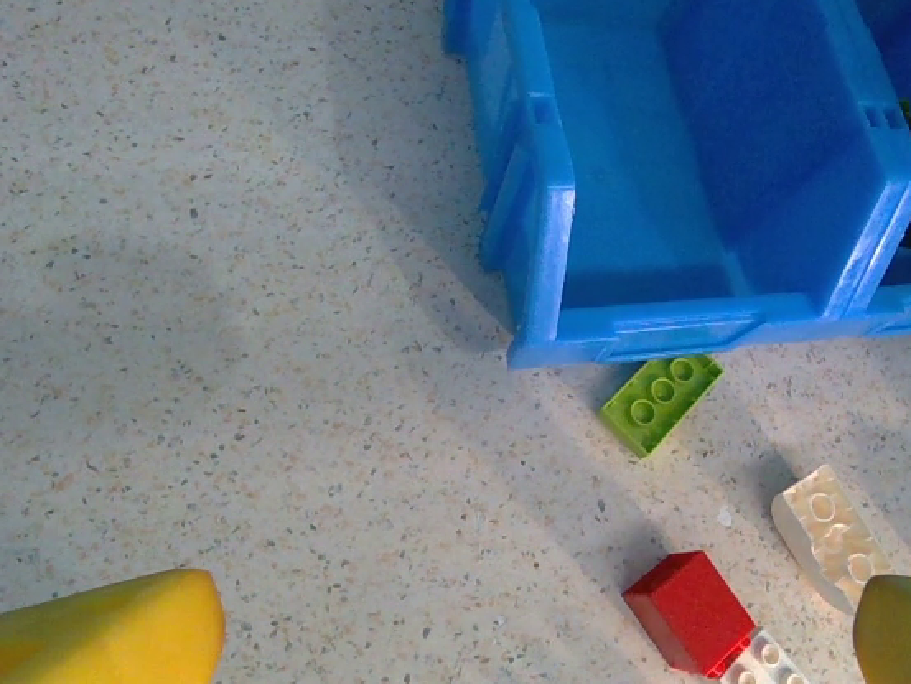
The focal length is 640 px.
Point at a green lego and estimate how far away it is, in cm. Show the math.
Location: (649, 406)
Endpoints: (638, 371), (684, 416)
Size in the image = sqrt((684 - 638)^2 + (416 - 371)^2) = 64 px
Physical size ≈ 3.1 cm
Distance from the camera = focal length * physical size / size in the image = 640 * 3.1 / 64 = 31.0 cm
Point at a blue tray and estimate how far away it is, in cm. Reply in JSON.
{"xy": [704, 172], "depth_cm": 36.3}
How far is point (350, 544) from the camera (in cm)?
26.7
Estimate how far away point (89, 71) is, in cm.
30.6
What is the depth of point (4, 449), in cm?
24.8
